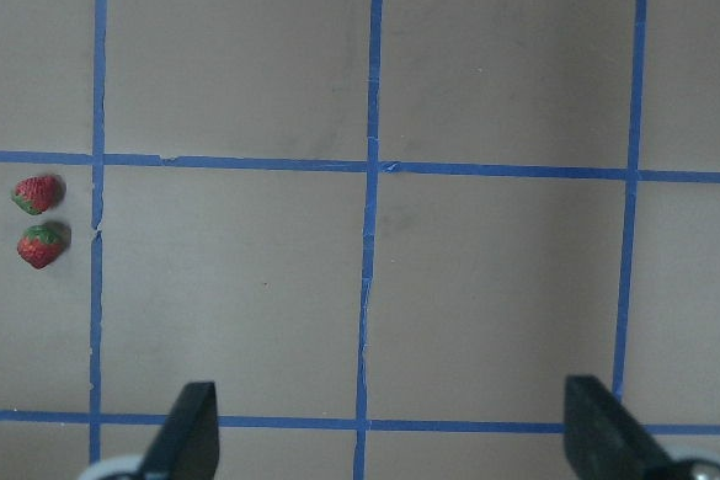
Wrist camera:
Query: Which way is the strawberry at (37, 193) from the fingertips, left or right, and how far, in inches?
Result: For the strawberry at (37, 193): 10.8 inches left.
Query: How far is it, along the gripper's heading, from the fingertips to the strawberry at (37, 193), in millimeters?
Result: 320 millimeters in the pointing direction.
